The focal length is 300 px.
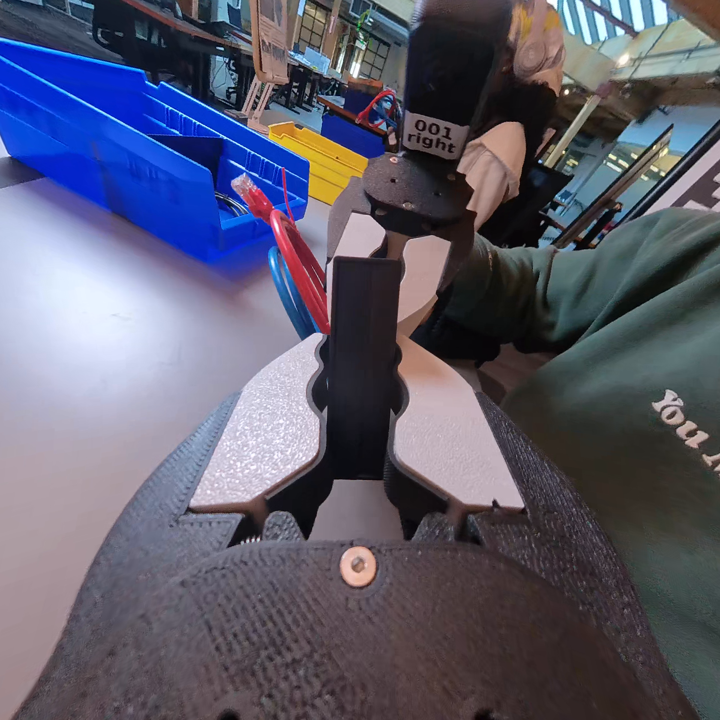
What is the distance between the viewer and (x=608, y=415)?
24.0 cm

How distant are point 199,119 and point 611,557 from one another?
623mm

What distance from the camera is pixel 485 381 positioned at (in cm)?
40.9

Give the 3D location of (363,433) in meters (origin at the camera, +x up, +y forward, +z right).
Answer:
(-0.027, 0.112, 0.001)

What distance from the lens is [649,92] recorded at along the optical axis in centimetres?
480.1

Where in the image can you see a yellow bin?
(315,156)

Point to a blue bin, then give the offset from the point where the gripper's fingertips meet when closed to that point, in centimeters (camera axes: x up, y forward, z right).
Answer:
(117, 156), offset (19.2, 15.3, -23.9)

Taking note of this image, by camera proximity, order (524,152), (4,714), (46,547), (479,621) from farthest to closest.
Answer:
1. (524,152)
2. (46,547)
3. (4,714)
4. (479,621)

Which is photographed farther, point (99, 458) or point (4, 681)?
point (99, 458)

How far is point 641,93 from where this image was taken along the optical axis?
484.3cm

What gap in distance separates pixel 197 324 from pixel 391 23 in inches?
285.06

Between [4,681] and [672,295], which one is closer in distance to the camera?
[4,681]

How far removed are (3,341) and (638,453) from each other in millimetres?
444

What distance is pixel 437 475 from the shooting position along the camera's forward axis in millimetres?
69

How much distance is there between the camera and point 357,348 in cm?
10.7

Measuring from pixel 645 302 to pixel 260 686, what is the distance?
0.366 meters

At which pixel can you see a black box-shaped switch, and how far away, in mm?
(364, 350), 107 mm

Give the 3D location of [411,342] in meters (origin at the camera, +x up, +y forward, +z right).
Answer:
(0.007, 0.120, 0.020)

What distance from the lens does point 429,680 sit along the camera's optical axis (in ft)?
0.128

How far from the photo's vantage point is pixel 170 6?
2353mm
